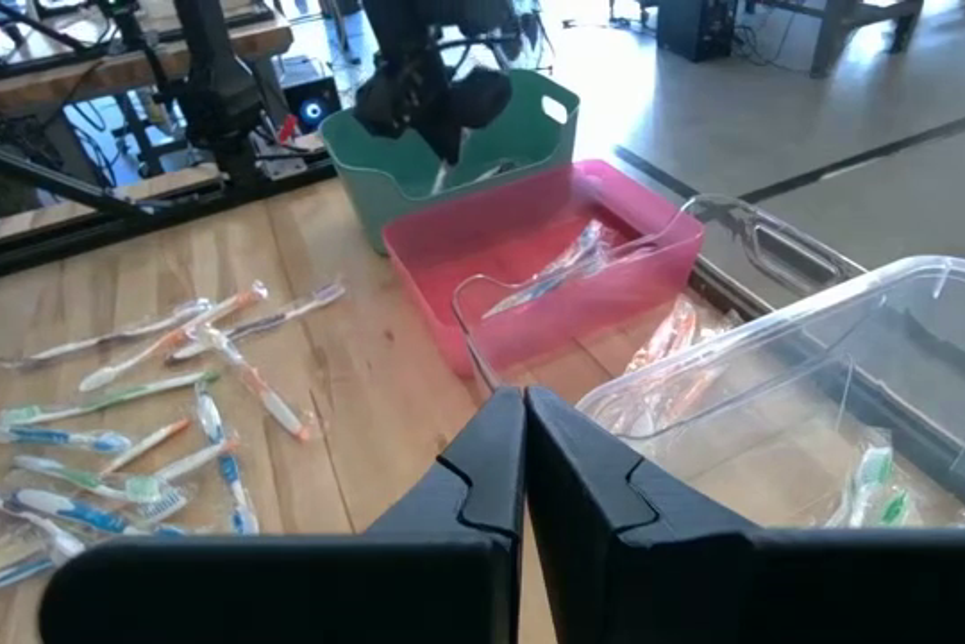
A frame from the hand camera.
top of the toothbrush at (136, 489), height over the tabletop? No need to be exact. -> around 0.02 m
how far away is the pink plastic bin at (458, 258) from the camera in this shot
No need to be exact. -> around 0.63 m
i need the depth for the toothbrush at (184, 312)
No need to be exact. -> around 0.61 m
